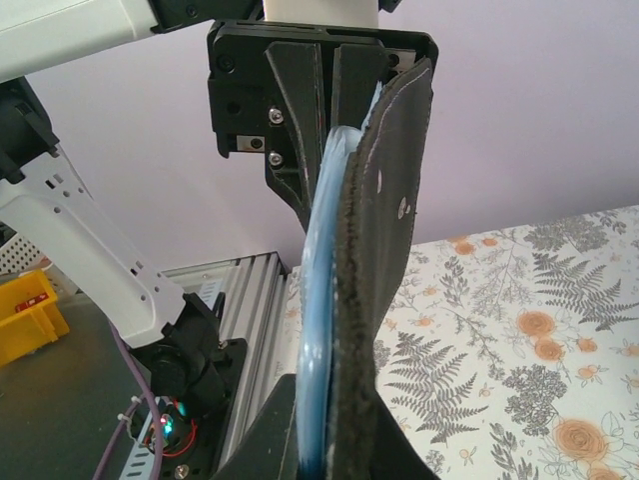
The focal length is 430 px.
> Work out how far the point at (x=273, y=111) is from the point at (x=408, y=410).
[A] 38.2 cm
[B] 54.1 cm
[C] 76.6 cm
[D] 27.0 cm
[A] 38.2 cm
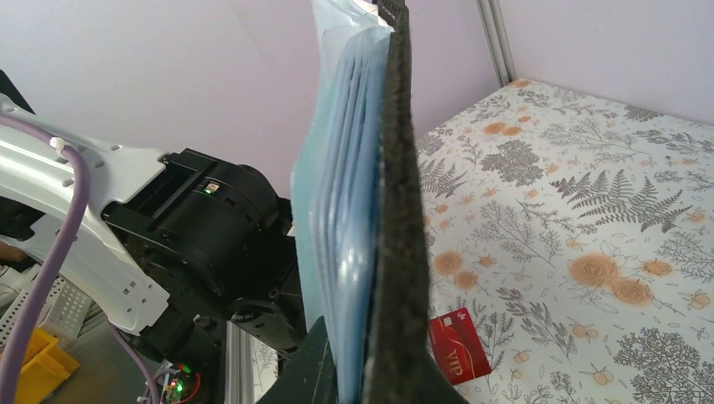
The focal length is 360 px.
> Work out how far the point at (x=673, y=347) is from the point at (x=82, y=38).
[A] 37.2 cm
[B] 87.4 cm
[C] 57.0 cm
[B] 87.4 cm
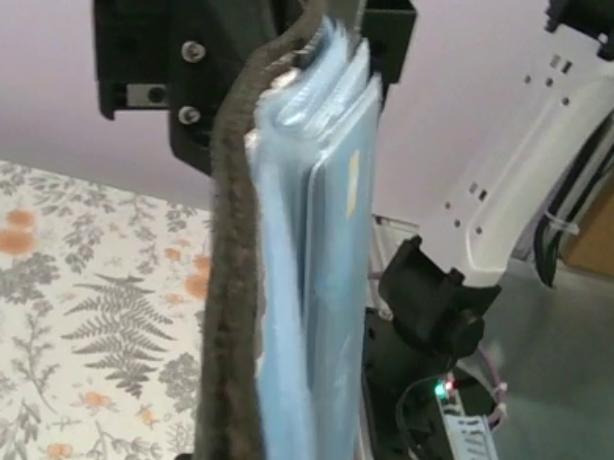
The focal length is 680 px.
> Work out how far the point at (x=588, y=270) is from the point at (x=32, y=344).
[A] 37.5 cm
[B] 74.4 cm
[B] 74.4 cm
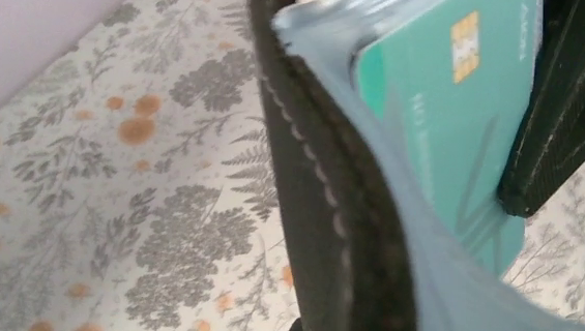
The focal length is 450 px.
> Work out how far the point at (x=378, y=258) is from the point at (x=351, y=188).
1.0 cm.
